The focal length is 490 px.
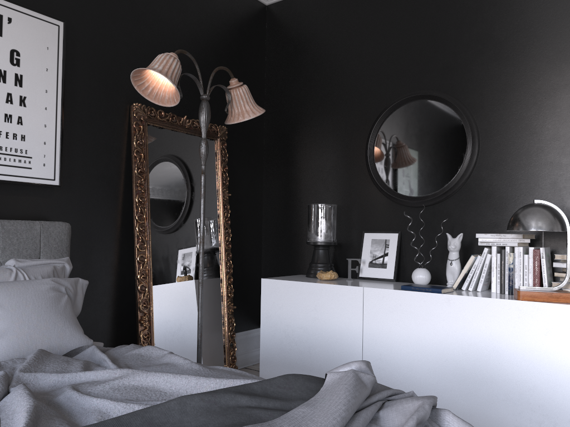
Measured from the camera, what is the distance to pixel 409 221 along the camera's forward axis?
3.96 m

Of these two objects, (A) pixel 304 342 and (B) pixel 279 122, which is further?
(B) pixel 279 122

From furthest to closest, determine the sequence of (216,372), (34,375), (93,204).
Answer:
1. (93,204)
2. (216,372)
3. (34,375)

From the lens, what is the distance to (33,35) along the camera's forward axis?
301cm

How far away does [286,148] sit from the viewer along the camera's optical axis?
4.71m

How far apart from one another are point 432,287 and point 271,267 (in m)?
1.91

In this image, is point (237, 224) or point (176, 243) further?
point (237, 224)

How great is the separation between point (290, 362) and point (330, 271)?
0.76 m

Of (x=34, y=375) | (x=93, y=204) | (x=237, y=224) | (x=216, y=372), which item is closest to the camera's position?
(x=34, y=375)

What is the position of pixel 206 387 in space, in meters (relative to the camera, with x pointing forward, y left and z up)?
(1.75, 0.28, -0.58)

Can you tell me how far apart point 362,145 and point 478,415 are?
2274 mm

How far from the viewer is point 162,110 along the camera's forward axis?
12.5 feet

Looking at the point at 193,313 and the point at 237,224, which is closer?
the point at 193,313

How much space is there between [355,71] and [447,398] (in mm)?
2730

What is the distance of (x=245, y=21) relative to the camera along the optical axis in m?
4.66

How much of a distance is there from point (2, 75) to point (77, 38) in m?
0.62

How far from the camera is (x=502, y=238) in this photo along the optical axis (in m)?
3.21

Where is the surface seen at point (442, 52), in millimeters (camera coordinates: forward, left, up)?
(3838, -1223, 1330)

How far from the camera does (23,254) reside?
2.84 metres

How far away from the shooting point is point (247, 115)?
139 inches

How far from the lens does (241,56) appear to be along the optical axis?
182 inches

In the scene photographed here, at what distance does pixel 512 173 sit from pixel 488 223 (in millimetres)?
394

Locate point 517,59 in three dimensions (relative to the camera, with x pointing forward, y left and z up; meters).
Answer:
(3.51, -1.66, 1.17)
